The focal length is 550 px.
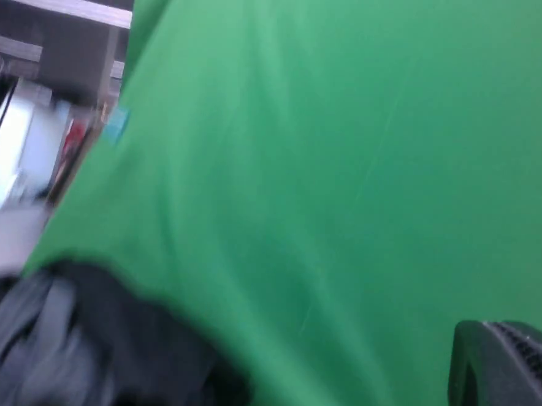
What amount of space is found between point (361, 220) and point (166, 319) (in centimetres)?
25.4

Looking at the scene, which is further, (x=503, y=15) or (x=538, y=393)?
(x=503, y=15)

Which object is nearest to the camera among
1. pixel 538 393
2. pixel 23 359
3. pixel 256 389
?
pixel 538 393

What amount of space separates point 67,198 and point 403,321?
1.340 ft

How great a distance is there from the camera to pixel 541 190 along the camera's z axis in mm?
615

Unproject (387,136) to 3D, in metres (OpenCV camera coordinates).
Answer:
(0.137, -0.079, 0.649)

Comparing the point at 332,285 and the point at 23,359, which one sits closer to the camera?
the point at 23,359

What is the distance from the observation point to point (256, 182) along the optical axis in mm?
638

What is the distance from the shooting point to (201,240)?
63.5 centimetres

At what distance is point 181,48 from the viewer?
25.01 inches

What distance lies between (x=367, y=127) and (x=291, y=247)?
0.545ft

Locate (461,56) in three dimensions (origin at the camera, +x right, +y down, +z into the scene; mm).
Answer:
(222, -171, 643)

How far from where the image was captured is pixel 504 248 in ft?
2.059

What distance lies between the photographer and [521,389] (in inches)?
3.46

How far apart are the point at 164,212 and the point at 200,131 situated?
0.333ft

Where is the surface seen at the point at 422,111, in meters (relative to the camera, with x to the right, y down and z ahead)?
(0.178, -0.108, 0.650)

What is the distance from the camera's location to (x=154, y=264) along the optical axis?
2.072ft

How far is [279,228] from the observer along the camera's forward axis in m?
0.639

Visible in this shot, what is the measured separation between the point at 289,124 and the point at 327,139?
48 mm

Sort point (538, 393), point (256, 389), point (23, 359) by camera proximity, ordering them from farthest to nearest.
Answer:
point (256, 389), point (23, 359), point (538, 393)

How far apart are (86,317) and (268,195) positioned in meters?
0.260

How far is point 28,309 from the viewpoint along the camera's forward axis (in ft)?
1.455

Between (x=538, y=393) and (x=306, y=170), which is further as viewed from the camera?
(x=306, y=170)
